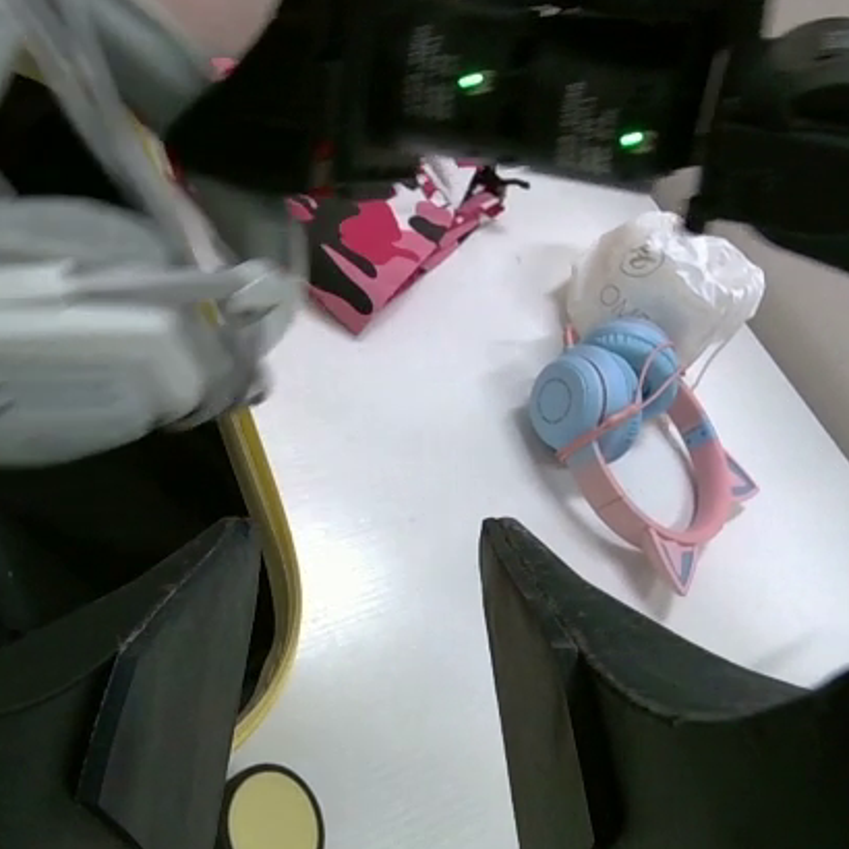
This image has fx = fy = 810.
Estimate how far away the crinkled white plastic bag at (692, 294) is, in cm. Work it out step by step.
True span ≈ 14.6 cm
Edges: (585, 261), (754, 314)
Span in pixels = √((754 - 585)² + (314 - 261)²) = 177 px
Depth = focal length × true span / span in pixels = 810 × 14.6 / 177 = 66.8 cm
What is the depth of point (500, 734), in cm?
47.2
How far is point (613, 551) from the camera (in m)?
0.594
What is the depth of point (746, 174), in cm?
24.2
